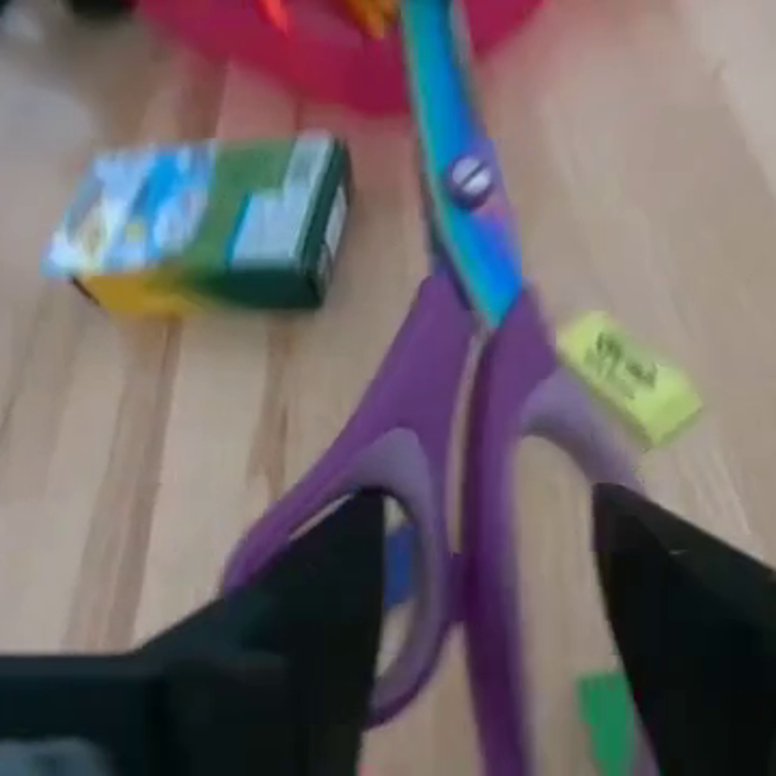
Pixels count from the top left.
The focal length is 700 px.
Give the sideways, vertical and forward/back distances from the fingertips to the purple-teal scissors seen at (473, 302). 0.2 cm left / 2.8 cm up / 1.9 cm forward.
Which side of the fingers is the pink case seen at (339, 65) on, and how far over? 4.8 cm left.
In the wrist camera, up or down from the end effector centerline, how far is the pink case seen at (339, 65)? 8.2 cm up.
Suppose you drive the end effector forward by 10 cm. Would you still come up short of the pink case seen at (339, 65)? Return a boolean. True
